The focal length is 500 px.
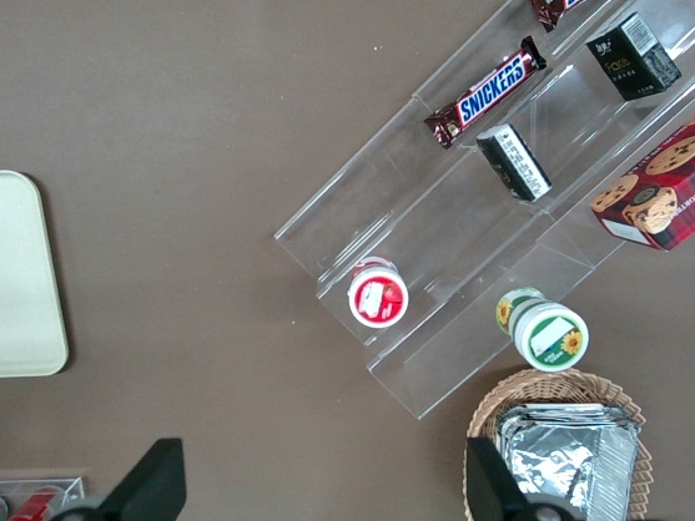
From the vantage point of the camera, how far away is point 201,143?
0.58m

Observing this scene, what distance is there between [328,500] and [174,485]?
607 mm

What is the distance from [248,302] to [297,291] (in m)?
0.06

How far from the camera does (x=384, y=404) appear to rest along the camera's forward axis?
644 millimetres

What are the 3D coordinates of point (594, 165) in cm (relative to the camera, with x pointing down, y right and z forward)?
(-10.1, 26.1, 52.1)

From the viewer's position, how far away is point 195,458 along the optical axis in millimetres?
665

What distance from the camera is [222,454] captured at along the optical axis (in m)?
0.67

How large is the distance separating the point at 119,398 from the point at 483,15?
2.107 ft

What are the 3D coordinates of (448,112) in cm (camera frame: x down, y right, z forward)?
(-14.7, 10.1, 49.4)

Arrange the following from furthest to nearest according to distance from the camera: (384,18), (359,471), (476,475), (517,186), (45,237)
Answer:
(359,471) > (45,237) > (384,18) > (517,186) > (476,475)

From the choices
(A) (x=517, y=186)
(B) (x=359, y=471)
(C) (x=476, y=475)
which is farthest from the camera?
(B) (x=359, y=471)

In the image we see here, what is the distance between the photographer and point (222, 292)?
618mm

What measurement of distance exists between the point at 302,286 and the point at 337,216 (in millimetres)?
97

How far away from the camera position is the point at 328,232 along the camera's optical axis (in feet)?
1.98

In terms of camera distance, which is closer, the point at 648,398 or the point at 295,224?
the point at 295,224

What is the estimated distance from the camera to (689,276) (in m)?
0.60

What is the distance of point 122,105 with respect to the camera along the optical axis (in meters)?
0.57

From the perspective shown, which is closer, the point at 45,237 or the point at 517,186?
the point at 517,186

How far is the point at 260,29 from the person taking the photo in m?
0.56

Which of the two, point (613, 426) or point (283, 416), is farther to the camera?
point (283, 416)

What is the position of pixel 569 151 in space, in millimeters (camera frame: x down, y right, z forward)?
(-126, 255, 569)

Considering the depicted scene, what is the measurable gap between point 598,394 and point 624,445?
0.06 meters

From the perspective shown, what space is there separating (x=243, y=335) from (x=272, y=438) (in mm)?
148
